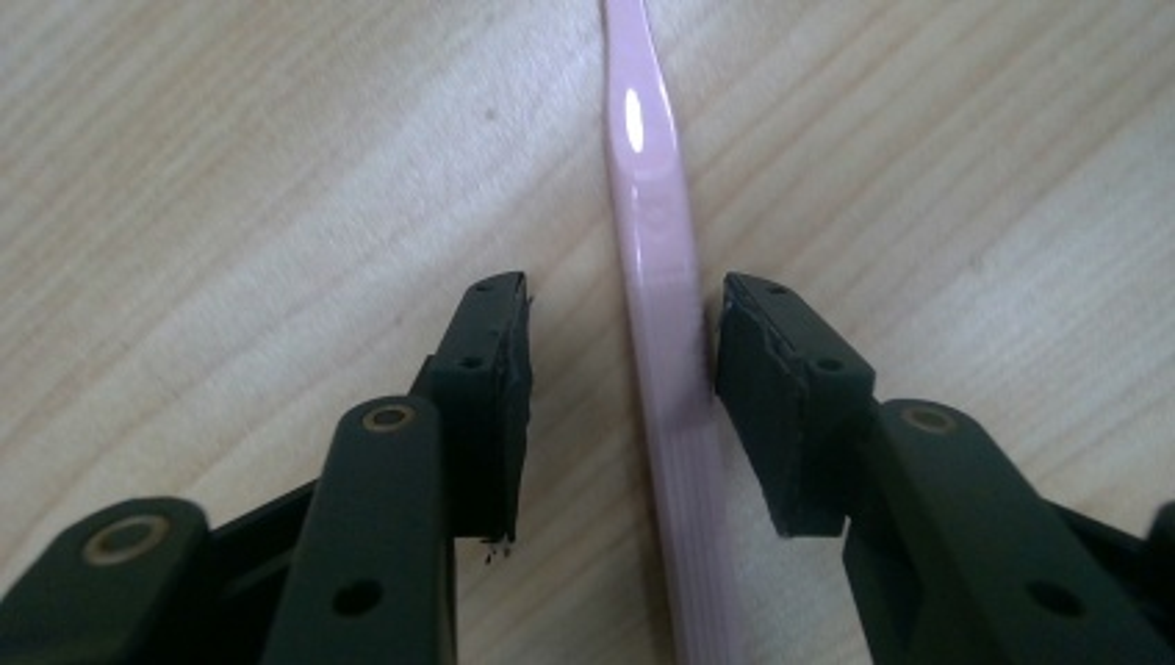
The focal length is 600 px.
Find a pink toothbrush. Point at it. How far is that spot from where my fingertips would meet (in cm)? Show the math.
Where the fingertips would meet: at (641, 343), depth ≈ 11.2 cm
Pink toothbrush: at (663, 344), depth ≈ 10.7 cm
Forward = object depth − fingertip depth = 10.7 − 11.2 = -0.5 cm
Right of the fingertips ≈ 0.4 cm
Down from the fingertips ≈ 0.0 cm
Distance = √(forward² + right² + down²) = √((-0.5)² + 0.4² + 0.0²) = 0.6 cm
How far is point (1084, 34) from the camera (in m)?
0.11
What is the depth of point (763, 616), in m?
0.12
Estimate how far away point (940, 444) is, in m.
0.07
